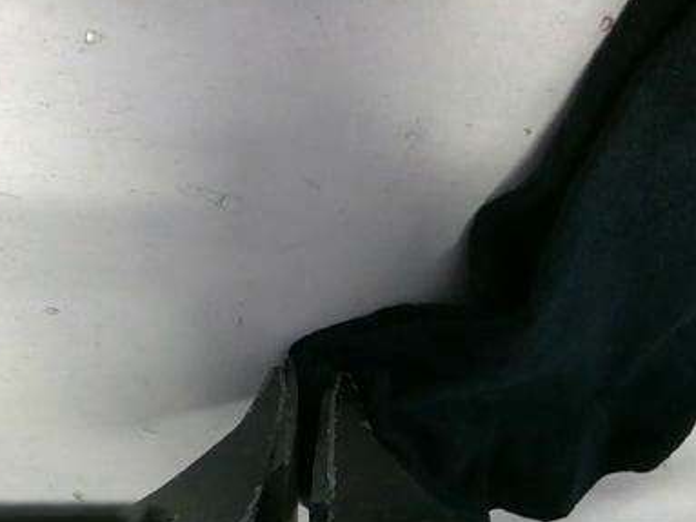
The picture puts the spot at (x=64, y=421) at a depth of fourteen centimetres.
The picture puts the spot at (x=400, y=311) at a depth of fifteen centimetres.
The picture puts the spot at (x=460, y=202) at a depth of fourteen centimetres.
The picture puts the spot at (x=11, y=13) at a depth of ten centimetres.
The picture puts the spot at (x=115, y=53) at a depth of ten centimetres.
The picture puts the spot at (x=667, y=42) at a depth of thirteen centimetres.
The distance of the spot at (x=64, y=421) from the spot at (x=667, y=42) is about fourteen centimetres.
